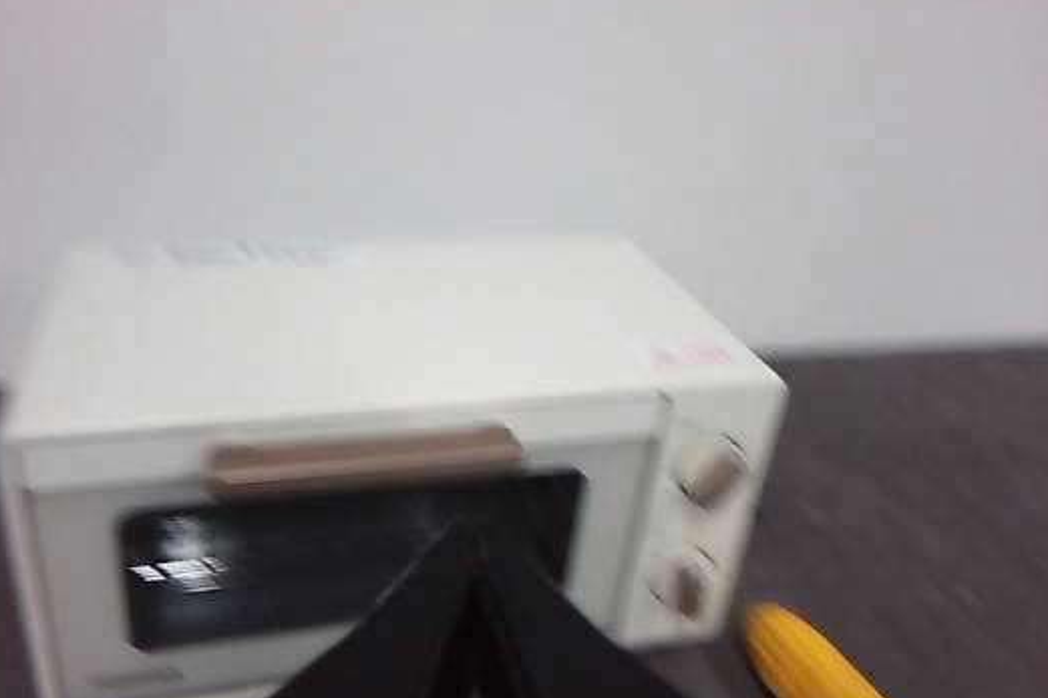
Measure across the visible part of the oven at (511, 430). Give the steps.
Actual size ~ 36.0 cm
Edge pixels: (0, 505), (787, 390)
Apparent size = sqrt((787 - 0)**2 + (505 - 390)**2) = 795 px
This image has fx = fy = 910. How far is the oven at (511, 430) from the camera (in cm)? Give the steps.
Distance from the camera = focal length * actual size / apparent size = 910 * 36.0 / 795 = 41.2 cm
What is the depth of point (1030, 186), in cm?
91.1
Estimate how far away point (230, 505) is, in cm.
41.0
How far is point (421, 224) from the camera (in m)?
0.80
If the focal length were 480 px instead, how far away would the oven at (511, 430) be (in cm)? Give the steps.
Distance from the camera = focal length * actual size / apparent size = 480 * 36.0 / 795 = 21.7 cm
